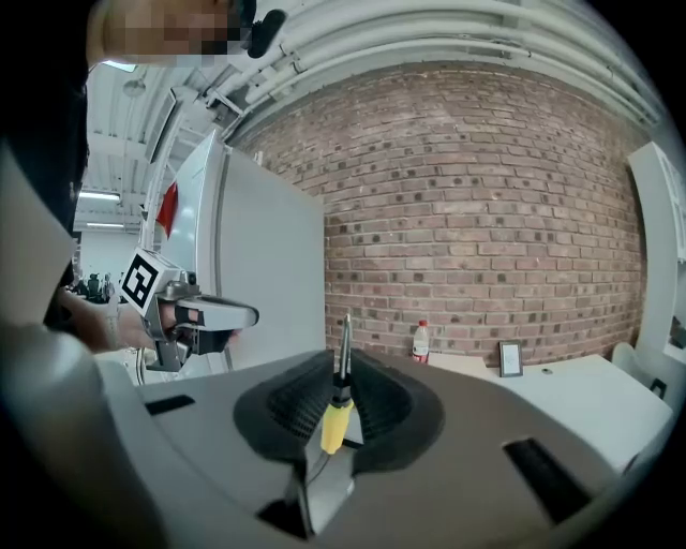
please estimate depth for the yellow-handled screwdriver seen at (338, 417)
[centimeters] 10.9cm
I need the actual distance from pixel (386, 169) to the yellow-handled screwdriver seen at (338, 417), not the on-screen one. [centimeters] 88.3cm
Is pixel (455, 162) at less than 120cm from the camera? yes
